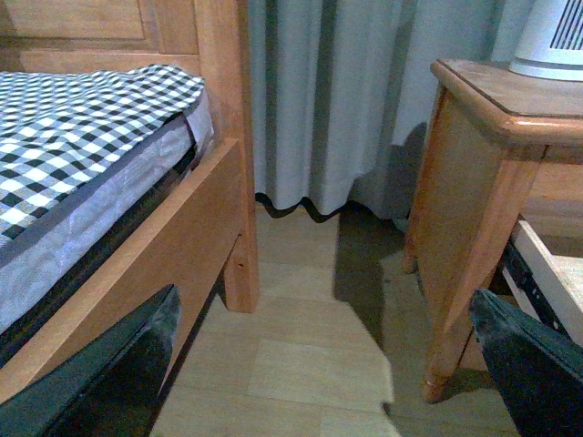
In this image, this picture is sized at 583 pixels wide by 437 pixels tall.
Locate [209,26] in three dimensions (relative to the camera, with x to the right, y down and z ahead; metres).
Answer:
(-0.106, -0.256, 0.469)

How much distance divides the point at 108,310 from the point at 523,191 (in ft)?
1.353

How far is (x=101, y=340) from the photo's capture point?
0.248 feet

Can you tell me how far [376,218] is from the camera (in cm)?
112.8

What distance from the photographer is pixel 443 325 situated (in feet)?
1.677

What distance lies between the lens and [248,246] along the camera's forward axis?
0.652 m

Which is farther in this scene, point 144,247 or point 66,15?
point 66,15

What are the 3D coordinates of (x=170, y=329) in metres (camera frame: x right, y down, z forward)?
(-0.032, 0.028, 0.096)

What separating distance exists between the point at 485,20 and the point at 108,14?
2.415 ft

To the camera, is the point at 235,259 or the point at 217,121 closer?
the point at 217,121

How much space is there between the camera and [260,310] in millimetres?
782

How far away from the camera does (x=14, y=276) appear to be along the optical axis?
0.727 ft

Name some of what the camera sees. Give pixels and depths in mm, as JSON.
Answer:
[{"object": "nightstand", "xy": [474, 182], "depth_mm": 457}, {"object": "checked mattress", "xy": [83, 137], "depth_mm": 298}]

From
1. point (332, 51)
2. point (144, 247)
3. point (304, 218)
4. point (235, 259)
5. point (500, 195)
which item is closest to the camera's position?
point (144, 247)

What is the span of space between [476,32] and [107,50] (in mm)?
737

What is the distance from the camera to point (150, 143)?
37.3 centimetres

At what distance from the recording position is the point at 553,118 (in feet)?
1.158

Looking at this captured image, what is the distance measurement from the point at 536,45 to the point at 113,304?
2.045 ft
